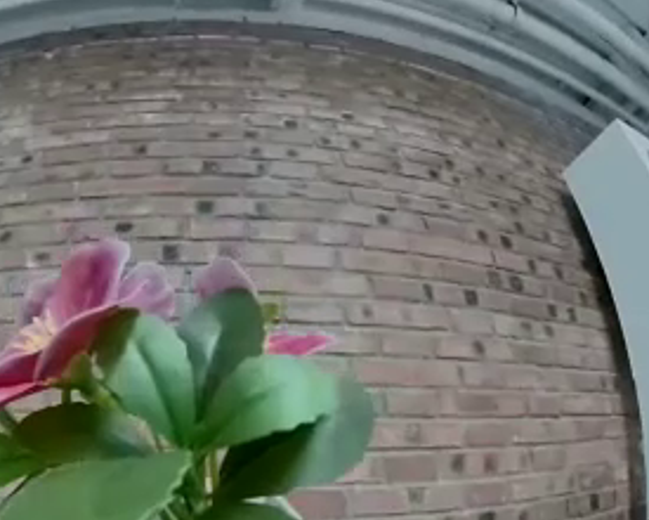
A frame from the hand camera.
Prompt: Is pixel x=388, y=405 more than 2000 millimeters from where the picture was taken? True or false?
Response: false

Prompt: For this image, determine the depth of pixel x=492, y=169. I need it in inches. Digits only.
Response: 45.5

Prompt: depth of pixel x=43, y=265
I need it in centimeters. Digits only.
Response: 57.3

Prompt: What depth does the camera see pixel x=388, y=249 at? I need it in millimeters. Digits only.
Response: 834

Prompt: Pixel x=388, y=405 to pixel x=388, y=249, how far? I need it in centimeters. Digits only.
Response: 33.8

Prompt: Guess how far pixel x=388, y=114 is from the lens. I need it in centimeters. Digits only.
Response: 112.7

